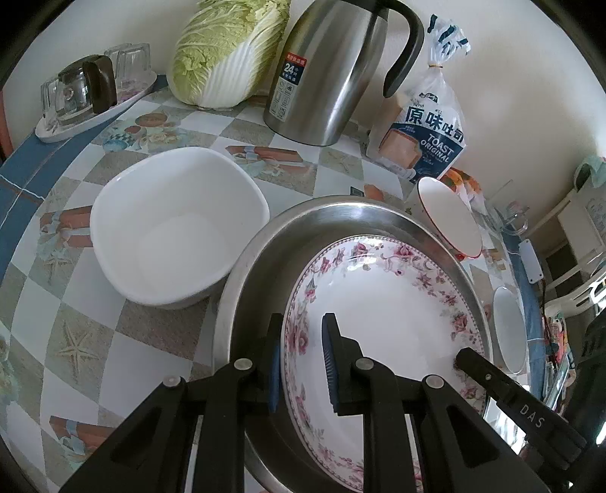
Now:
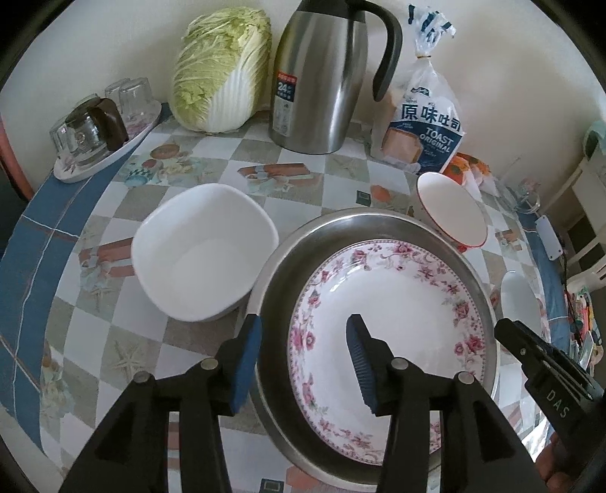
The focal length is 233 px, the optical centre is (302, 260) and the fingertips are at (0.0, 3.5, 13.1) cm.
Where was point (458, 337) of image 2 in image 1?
[455, 351]
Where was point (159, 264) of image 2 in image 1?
[122, 233]
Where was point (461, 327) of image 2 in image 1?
[458, 341]
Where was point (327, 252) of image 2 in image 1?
[326, 239]
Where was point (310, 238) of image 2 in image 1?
[305, 219]
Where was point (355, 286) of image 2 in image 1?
[352, 286]
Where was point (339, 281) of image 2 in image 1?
[337, 277]
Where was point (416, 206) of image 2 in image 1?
[416, 208]
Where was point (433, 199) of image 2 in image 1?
[433, 204]
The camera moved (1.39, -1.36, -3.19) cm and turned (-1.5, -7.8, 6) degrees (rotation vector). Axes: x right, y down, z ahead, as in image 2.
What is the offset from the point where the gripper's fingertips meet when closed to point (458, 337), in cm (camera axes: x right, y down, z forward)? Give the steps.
Same point in image 1: (455, 351)
Lens distortion: large, but it has little effect on this depth
Without the rotation = (455, 351) rotated by (1.5, 7.8, -6) degrees = (513, 334)
Parallax in x = 513 - 458 = 55 px
Pixels from centre = 513 - 302 = 211 px
Depth = (focal length · move right - pixels from centre · move ahead) / parallax = (233 · 1.39 - 211 · (-3.19)) / 55 = (323.87 - (-673.09)) / 55 = 996.96 / 55 = 18.1 cm
Right of the camera ≈ 15.2 cm
Down from the camera ≈ 7.5 cm
Offset = (right, down, depth) - fingertips = (15.2, 7.5, 18.1) - (0.0, 3.5, 13.1) = (15.2, 4.0, 5.0) cm
Between the fingers? no
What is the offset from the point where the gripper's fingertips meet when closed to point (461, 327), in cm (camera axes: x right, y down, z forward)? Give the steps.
Same point in image 1: (458, 341)
Lens distortion: large, but it has little effect on this depth
Without the rotation = (458, 341) rotated by (1.5, 7.8, -6) degrees = (516, 323)
Parallax in x = 516 - 461 = 55 px
Pixels from centre = 516 - 302 = 214 px
Depth = (focal length · move right - pixels from centre · move ahead) / parallax = (233 · 1.39 - 214 · (-3.19)) / 55 = (323.87 - (-682.66)) / 55 = 1006.53 / 55 = 18.3 cm
Right of the camera ≈ 15.6 cm
Down from the camera ≈ 6.7 cm
Offset = (right, down, depth) - fingertips = (15.6, 6.7, 18.3) - (0.0, 3.5, 13.1) = (15.6, 3.2, 5.2) cm
Between the fingers? no
